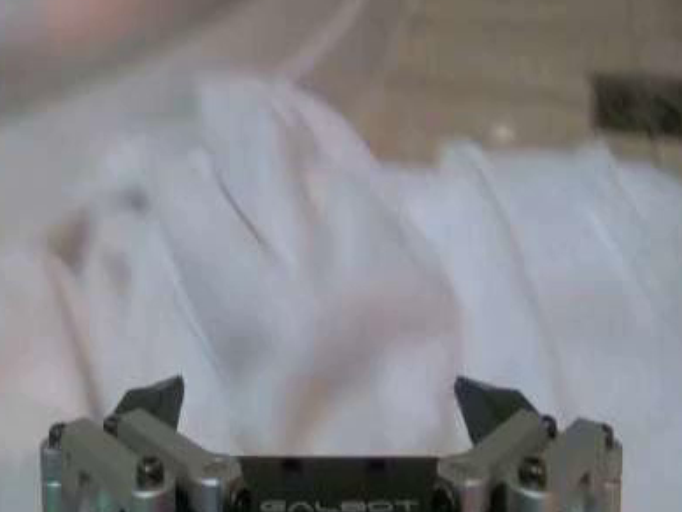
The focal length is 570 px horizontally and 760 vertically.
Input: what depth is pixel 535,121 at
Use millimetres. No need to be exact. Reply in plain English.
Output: The distance from the camera to pixel 535,121 is 532mm.
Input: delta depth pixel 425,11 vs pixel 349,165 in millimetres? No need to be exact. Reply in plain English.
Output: Relative to pixel 349,165, pixel 425,11 is further back by 332mm.
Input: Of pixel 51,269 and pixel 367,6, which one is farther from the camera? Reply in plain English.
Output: In this photo, of pixel 367,6 and pixel 51,269, the more distant one is pixel 367,6.
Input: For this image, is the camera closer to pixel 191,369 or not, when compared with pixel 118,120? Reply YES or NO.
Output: YES
